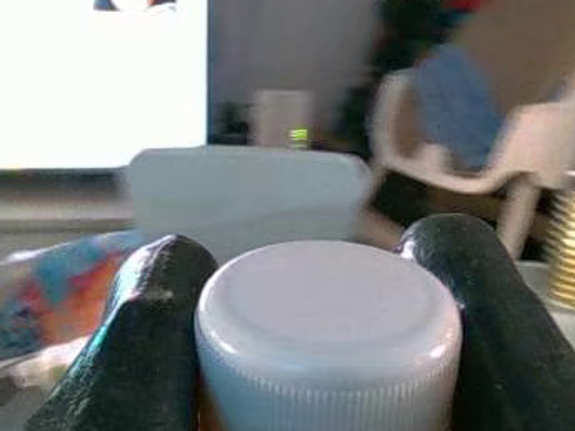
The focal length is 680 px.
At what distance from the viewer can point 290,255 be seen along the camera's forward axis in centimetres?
8.2

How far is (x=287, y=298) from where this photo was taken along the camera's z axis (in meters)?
0.07

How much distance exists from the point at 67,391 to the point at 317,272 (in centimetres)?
3.0

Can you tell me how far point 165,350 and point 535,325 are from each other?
0.125 feet

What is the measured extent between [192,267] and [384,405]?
3.3 centimetres

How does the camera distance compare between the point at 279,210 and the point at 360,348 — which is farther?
the point at 279,210

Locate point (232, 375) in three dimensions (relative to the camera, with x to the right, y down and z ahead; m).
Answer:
(-0.005, 0.016, 0.065)

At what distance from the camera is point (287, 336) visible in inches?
2.58

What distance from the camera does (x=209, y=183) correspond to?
98.2cm

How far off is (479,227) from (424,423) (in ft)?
0.14

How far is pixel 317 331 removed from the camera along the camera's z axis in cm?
6.6

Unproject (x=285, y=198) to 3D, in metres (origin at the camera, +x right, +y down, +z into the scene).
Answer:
(-0.003, -0.024, 0.993)

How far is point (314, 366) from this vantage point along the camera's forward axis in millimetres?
62

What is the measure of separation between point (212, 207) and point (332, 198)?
0.581 ft

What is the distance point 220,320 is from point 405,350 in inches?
0.74

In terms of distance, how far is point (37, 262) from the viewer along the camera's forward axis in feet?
4.07

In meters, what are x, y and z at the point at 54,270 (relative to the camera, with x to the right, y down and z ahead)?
(-0.436, 0.103, 1.241)

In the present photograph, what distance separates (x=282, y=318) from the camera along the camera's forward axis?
68 millimetres

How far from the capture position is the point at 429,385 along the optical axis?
65mm
